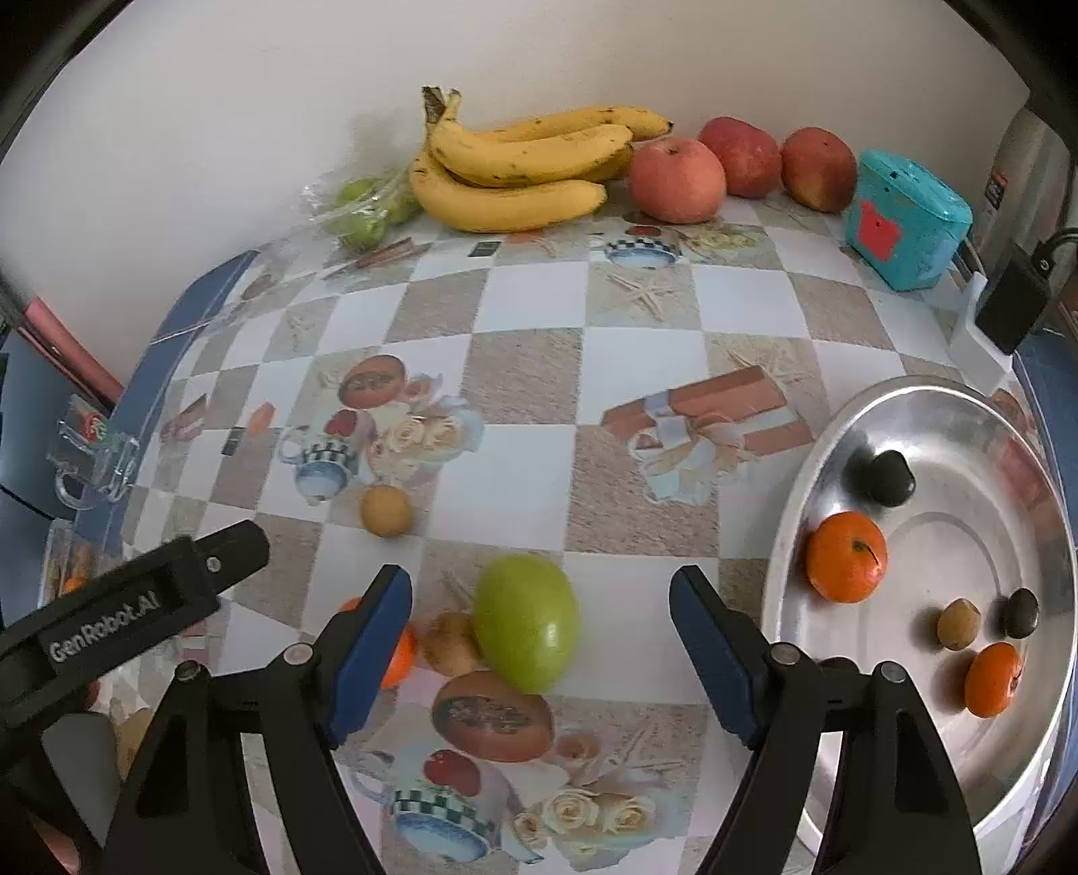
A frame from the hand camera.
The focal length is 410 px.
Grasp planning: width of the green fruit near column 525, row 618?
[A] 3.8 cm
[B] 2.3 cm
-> A
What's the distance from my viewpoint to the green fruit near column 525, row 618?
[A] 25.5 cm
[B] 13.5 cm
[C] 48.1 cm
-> B
